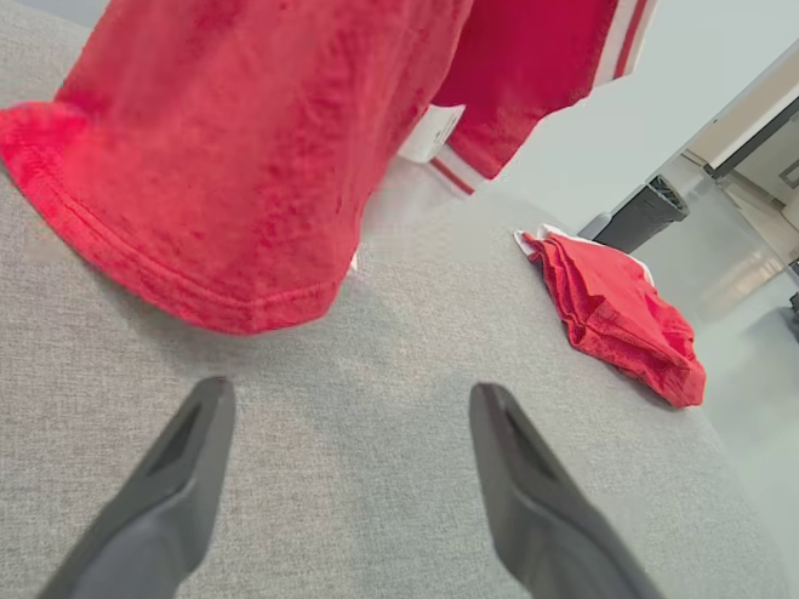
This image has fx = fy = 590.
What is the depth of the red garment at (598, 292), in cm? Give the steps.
True size ≈ 19.0 cm
Endpoints: (549, 230), (686, 405)
Size in the image = √((686 − 549)² + (405 − 230)²) = 222 px
Depth = focal length × true size ÷ size in the image = 590 × 19.0 ÷ 222 = 50.5 cm
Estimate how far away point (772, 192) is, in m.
3.73
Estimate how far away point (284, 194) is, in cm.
22.3
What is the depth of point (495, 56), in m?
0.23
